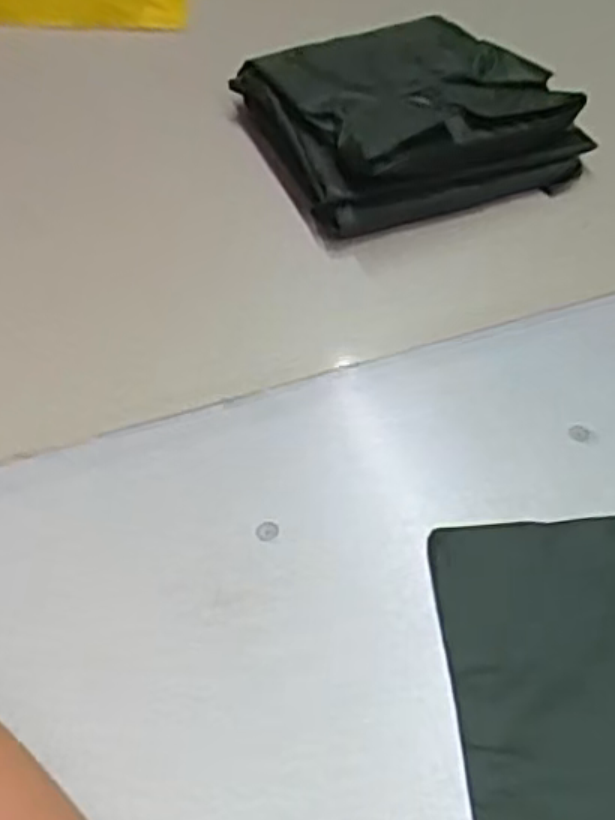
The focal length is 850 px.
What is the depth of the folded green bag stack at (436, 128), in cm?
83.3
